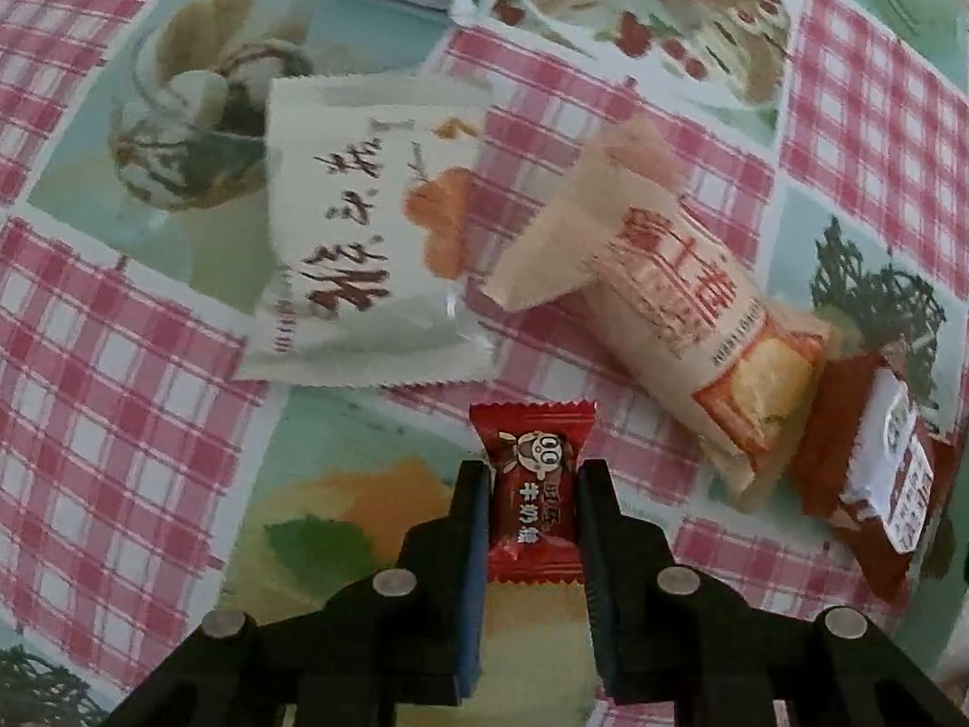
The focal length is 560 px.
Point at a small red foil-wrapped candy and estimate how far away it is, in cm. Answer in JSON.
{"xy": [533, 491], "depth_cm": 11.1}
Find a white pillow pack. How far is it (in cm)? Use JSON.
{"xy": [366, 229], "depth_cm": 12.9}
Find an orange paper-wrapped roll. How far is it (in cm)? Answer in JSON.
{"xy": [696, 319], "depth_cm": 12.0}
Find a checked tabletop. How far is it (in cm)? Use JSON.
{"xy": [77, 364], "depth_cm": 12.3}
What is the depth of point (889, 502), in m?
0.128
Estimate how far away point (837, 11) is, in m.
0.200
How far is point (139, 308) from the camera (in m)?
0.130
